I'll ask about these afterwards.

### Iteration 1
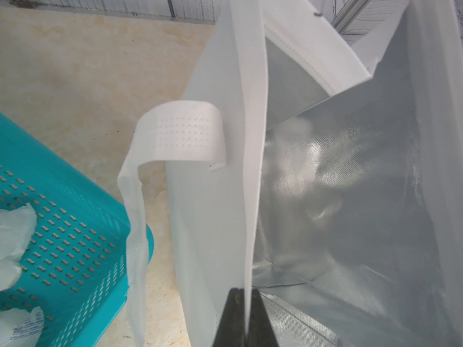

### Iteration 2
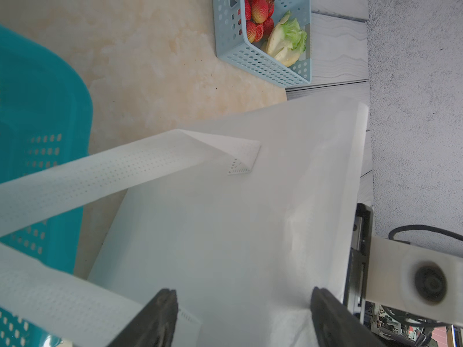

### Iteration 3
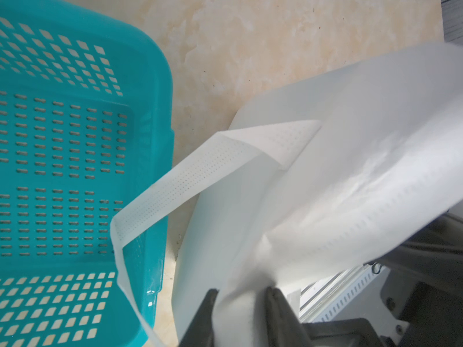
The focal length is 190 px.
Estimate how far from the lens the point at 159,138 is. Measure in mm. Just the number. 158
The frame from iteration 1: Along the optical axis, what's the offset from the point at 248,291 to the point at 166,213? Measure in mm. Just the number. 236
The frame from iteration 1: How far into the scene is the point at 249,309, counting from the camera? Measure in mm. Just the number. 68
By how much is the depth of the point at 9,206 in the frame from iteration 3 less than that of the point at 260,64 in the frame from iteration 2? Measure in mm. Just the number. 192
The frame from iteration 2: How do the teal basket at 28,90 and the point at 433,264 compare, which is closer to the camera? point at 433,264
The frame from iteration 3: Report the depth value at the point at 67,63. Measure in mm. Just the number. 172
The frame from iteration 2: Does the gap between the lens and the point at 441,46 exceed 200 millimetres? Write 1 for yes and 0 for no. 1
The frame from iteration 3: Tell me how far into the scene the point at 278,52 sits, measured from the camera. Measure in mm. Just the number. 288
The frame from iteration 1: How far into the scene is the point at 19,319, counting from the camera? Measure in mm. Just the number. 210
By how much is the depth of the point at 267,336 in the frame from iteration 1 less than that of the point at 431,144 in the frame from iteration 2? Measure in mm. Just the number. 439
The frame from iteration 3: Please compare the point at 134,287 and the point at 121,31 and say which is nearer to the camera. point at 121,31
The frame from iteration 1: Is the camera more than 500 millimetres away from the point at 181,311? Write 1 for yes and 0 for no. 0
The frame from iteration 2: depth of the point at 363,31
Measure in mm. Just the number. 494
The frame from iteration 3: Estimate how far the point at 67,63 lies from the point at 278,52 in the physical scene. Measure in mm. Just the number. 249
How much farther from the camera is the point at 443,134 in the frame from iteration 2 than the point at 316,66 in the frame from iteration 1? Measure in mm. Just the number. 387
